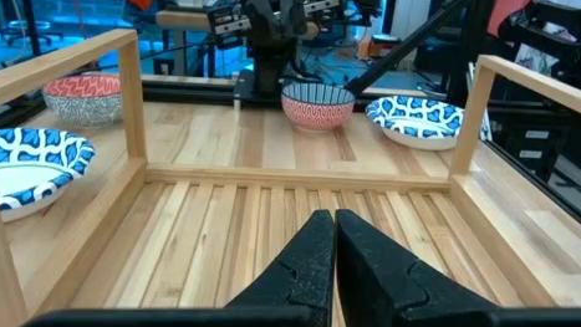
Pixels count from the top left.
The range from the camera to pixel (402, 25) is 5.12 meters.
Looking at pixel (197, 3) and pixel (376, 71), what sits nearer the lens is pixel (376, 71).
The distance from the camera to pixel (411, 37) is 0.72 meters.
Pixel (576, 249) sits 0.40 meters from the camera.
